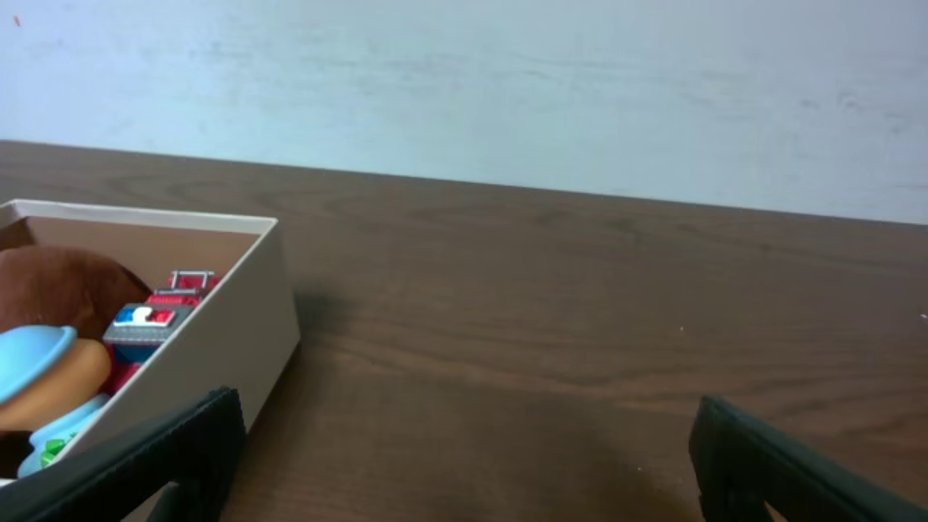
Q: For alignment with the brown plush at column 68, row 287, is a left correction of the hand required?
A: Yes
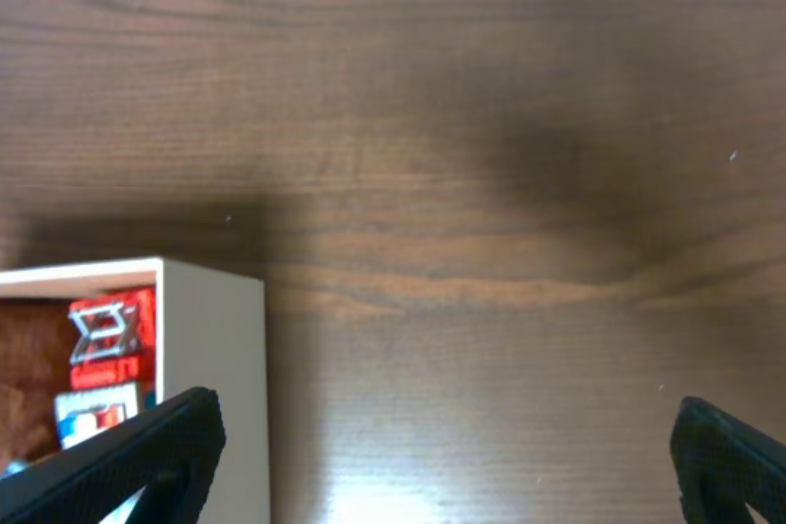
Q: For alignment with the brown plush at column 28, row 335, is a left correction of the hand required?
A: Yes
